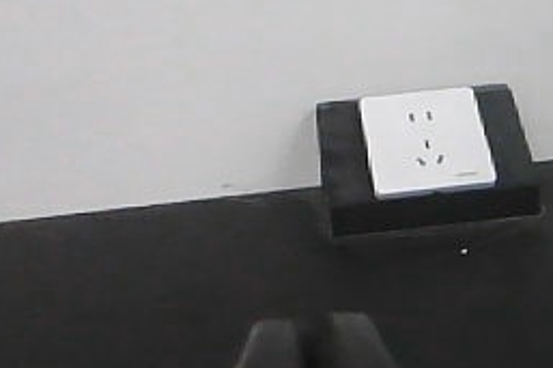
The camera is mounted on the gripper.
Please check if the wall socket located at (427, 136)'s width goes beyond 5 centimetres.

yes

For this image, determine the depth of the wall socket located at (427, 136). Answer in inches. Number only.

30.1

